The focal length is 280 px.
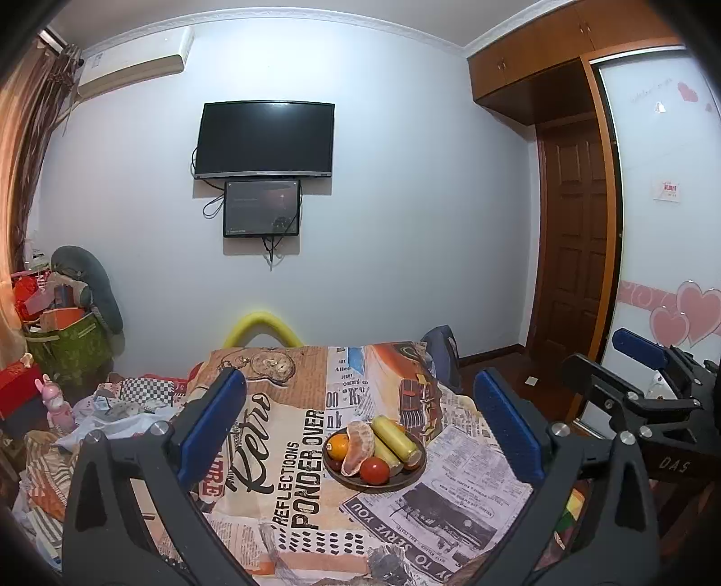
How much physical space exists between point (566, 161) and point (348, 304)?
78.61 inches

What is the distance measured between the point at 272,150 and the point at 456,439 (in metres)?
1.422

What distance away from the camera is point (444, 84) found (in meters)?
1.513

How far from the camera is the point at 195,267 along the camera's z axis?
1290mm

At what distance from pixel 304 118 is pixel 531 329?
91.16 inches

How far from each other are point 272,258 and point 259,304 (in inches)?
10.28

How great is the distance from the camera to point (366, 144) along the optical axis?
1.455 m

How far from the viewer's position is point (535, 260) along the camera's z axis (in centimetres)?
198.7

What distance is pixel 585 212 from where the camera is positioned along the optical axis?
146.9 centimetres

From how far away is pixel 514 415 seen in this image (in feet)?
0.261

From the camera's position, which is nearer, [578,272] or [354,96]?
[354,96]

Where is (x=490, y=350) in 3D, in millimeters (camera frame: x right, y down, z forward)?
(1080, 497, 2099)

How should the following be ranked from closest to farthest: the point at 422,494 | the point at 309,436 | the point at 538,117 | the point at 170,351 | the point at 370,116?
the point at 422,494, the point at 309,436, the point at 170,351, the point at 370,116, the point at 538,117

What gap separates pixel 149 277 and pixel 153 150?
720mm

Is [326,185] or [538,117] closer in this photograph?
[326,185]

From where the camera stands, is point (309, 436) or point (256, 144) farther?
point (256, 144)

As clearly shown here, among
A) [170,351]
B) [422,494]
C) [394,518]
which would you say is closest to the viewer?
[394,518]

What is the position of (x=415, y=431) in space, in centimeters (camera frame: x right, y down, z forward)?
(11.9, 30.7, 54.0)

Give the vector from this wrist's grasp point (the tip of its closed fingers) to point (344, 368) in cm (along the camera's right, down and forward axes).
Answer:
(-4.9, 18.7, 64.1)

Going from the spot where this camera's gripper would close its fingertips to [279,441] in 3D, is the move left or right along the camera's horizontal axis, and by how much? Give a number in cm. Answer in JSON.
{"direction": "left", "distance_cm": 16.5}

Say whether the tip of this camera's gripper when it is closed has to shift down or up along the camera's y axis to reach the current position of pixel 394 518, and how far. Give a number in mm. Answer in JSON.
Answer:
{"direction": "down", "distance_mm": 309}

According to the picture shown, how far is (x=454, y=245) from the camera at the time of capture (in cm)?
176.9

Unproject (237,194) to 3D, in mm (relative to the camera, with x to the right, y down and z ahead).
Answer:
(-616, -477, 1223)

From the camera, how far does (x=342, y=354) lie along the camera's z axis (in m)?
0.837

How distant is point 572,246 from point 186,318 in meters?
2.624

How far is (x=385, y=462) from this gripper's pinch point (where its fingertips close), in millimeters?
357

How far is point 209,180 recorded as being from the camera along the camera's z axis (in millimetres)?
1225
